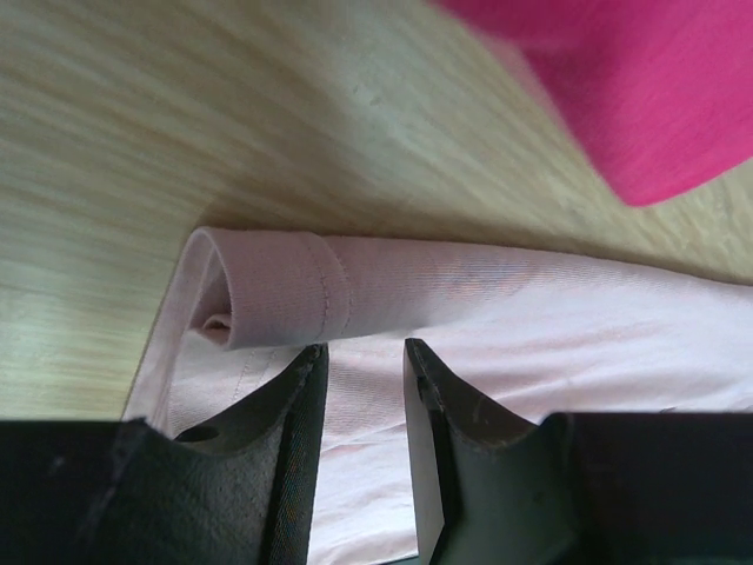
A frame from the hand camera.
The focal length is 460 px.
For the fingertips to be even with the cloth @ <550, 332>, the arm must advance 0.021 m.
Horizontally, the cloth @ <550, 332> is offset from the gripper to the right.
